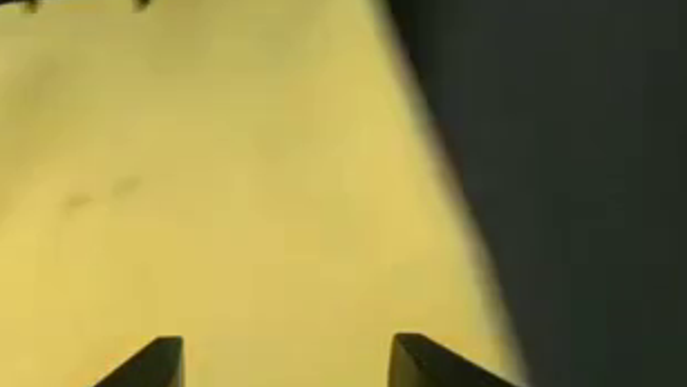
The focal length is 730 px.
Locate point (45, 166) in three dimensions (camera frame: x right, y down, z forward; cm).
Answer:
(-9.4, -0.9, 22.0)

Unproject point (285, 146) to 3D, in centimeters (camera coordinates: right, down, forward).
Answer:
(-1.8, -1.4, 21.5)

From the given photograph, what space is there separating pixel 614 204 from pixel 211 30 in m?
0.139

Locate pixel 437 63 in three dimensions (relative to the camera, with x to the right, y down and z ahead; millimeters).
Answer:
(27, -39, 233)

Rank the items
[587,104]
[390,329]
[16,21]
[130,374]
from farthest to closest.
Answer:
[16,21], [587,104], [390,329], [130,374]

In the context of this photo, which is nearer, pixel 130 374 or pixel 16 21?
pixel 130 374

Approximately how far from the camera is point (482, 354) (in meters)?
0.171

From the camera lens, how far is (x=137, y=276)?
0.190 m

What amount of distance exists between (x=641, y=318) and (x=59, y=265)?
14.7 cm

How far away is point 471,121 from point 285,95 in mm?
56

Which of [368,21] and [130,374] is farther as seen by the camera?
[368,21]

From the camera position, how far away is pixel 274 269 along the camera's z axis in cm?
18.8

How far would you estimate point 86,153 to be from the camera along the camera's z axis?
0.221 meters

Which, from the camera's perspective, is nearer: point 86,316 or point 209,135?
point 86,316

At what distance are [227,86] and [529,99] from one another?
0.090 metres

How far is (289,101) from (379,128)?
0.098 feet

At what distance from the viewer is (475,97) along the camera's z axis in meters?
0.222

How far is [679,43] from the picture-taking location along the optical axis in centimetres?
22.7

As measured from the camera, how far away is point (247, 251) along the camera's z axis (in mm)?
192

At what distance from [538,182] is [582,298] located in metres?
0.035

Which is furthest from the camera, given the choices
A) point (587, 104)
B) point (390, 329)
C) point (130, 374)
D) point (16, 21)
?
point (16, 21)

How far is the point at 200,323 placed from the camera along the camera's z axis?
179 millimetres

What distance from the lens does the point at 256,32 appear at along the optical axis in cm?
24.8
